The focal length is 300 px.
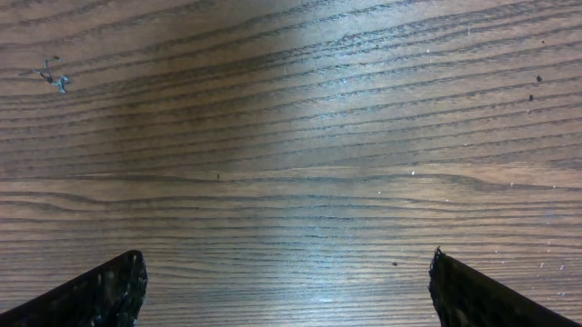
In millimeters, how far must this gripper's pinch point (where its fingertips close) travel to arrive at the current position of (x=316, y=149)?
65

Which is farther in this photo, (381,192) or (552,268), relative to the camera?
(552,268)

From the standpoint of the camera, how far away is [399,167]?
0.150 meters

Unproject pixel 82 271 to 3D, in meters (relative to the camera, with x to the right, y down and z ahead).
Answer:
(-0.115, 0.059, 0.161)

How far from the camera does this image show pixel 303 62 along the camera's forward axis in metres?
0.131

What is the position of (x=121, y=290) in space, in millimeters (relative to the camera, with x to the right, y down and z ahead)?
(-48, 35, 82)

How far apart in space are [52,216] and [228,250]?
0.299ft

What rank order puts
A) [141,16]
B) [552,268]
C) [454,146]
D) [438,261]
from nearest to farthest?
[438,261], [141,16], [454,146], [552,268]

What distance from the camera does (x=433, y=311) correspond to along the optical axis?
0.181m

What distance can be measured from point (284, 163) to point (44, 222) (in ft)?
0.419

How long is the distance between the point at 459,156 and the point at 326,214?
0.074 metres

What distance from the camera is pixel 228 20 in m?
0.124

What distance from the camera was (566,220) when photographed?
0.539 feet

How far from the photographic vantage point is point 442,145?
0.147m

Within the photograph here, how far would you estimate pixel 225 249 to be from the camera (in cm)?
16.0

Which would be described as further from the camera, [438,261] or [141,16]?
[141,16]

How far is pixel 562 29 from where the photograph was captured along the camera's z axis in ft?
0.431

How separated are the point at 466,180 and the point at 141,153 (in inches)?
6.47

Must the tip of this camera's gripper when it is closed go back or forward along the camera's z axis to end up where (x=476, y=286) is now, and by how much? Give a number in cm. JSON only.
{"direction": "back", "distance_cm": 2.2}

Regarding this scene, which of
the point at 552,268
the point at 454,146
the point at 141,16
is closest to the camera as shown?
the point at 141,16

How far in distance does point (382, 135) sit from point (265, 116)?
5.7cm

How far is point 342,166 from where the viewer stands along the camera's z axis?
0.148 m

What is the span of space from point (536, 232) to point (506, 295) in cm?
13.5

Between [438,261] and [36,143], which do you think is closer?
[438,261]

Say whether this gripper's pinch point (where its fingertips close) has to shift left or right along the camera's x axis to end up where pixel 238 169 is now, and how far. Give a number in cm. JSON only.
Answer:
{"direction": "left", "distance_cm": 2.5}

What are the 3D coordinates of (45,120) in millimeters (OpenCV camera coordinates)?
(-113, -20, 134)

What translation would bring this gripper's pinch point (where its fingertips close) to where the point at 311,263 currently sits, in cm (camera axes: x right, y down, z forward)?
(1.2, 2.2, 7.1)
